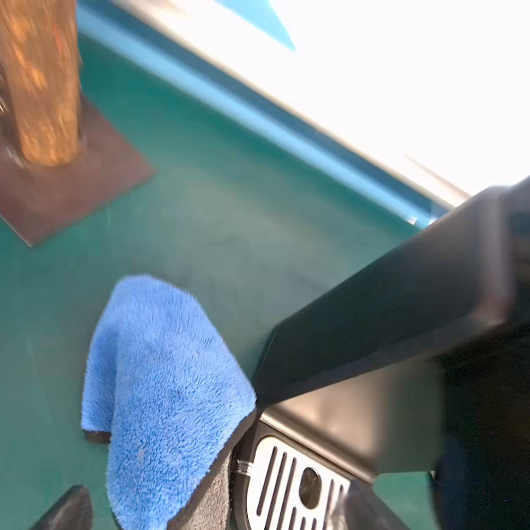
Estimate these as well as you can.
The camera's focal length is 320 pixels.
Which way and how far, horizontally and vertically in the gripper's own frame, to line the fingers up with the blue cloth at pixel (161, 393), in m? left 0.030; down 0.031
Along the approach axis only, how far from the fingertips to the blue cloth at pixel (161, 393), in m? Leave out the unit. 0.062
